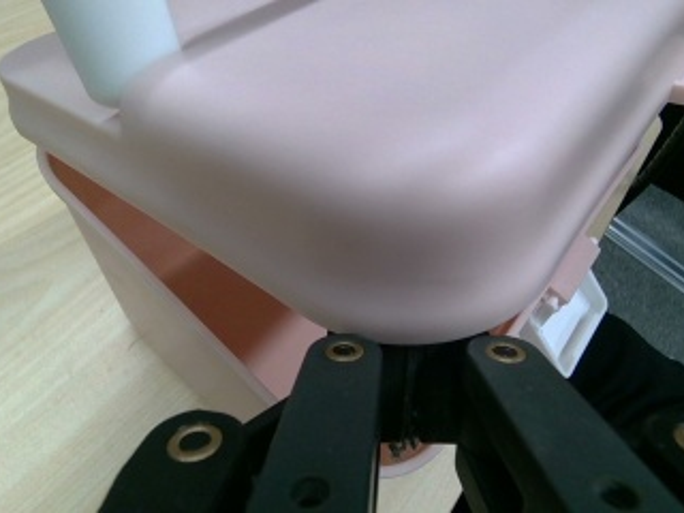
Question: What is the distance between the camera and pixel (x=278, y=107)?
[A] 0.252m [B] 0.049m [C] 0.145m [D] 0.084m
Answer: [D]

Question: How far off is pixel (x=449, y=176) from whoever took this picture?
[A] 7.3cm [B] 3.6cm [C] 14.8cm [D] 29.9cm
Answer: [A]

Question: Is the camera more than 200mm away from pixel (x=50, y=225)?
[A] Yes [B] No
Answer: [A]

